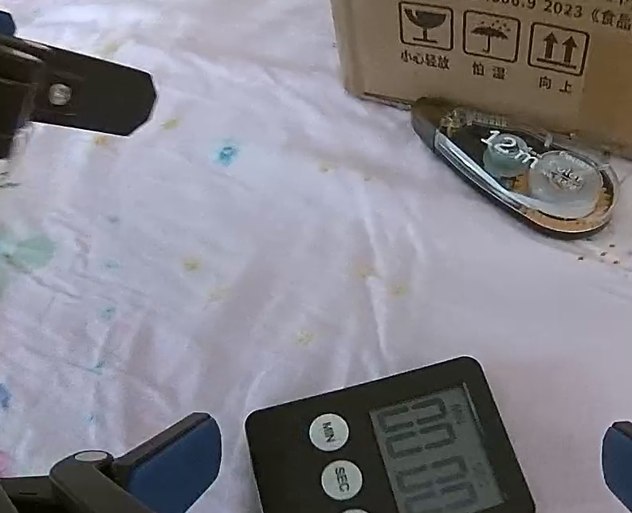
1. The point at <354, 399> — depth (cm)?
roughly 15.8 cm
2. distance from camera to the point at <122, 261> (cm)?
roughly 21.1 cm
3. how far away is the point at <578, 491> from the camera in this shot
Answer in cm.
roughly 13.9 cm
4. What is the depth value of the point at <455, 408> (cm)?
roughly 15.2 cm
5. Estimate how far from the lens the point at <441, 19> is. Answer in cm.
roughly 19.4 cm
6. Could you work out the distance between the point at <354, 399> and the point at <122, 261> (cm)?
roughly 10.4 cm
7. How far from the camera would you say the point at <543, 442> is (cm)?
roughly 15.0 cm
